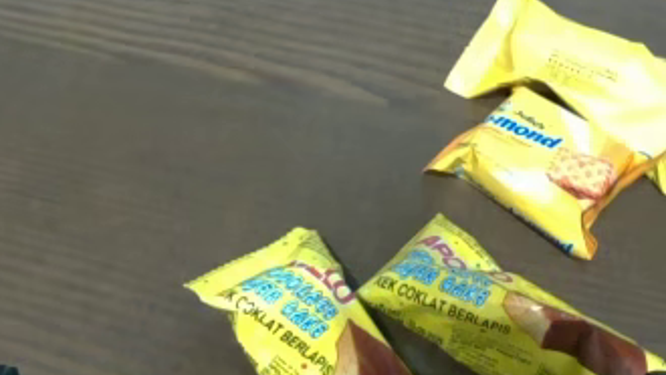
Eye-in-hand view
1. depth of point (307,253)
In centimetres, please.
Approximately 23.0 cm.
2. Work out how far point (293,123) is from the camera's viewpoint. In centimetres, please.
The camera is 30.4 cm from point (293,123).
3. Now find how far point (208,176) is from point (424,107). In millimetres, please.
About 108 mm, straight-line.
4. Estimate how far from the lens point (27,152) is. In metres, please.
It's about 0.286 m away.
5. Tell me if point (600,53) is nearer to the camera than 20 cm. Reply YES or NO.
NO
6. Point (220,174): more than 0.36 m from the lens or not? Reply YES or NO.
NO
